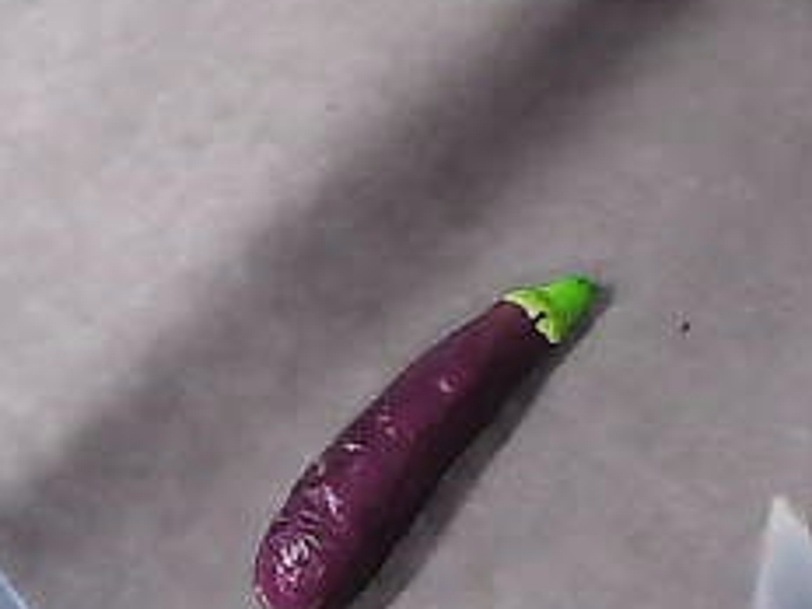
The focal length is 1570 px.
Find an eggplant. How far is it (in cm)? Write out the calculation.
Position in the image: (407, 446)
Endpoints: (372, 399), (453, 466)
Size in pixels = √((453 − 372)² + (466 − 399)²) = 105 px
Physical size ≈ 3.8 cm
Distance from the camera = focal length × physical size ÷ size in pixels = 1570 × 3.8 ÷ 105 = 56.8 cm
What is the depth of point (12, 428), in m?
0.70
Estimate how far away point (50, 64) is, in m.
0.84
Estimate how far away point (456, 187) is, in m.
0.67
